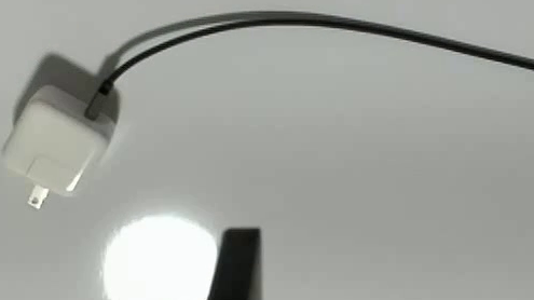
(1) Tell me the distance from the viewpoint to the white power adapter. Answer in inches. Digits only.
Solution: 16.0
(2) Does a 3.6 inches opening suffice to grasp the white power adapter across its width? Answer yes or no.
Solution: Yes.
